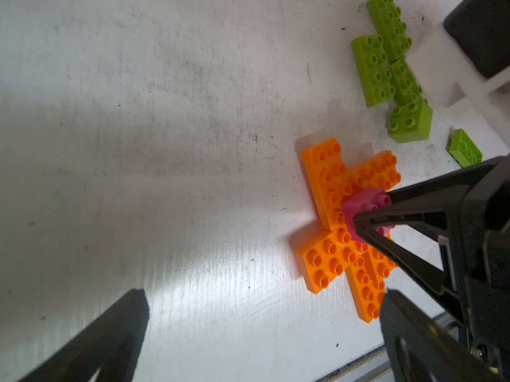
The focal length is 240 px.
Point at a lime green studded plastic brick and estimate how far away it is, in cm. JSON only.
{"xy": [412, 117], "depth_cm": 23.7}
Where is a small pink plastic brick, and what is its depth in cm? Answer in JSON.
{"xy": [372, 199], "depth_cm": 18.4}
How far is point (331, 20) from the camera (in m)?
0.222
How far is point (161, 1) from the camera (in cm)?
15.1
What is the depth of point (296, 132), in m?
0.197
